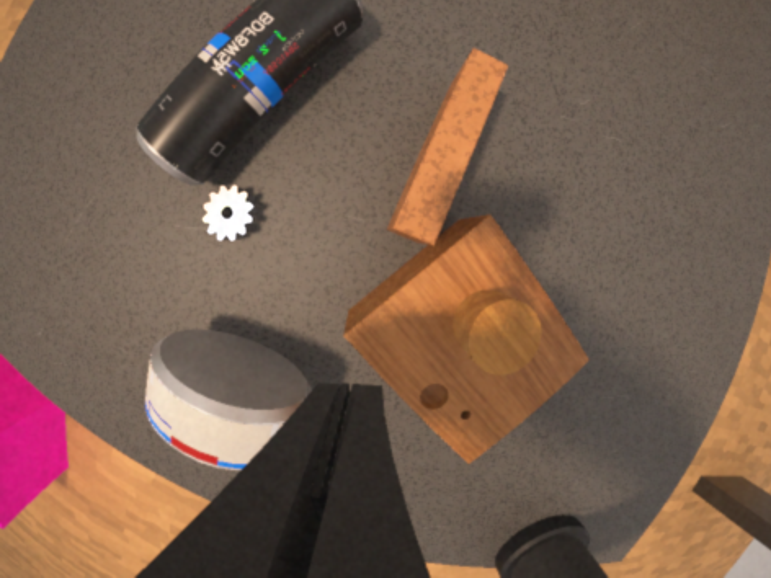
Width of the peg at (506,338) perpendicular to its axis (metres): 0.031
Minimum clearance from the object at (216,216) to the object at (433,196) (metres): 0.074
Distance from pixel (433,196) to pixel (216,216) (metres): 0.118
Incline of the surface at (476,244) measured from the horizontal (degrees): 0
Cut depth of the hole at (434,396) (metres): 0.006
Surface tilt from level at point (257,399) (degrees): 90
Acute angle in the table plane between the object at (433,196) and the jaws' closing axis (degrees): 67
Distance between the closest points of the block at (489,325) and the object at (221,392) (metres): 0.036
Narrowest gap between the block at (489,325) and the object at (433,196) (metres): 0.005
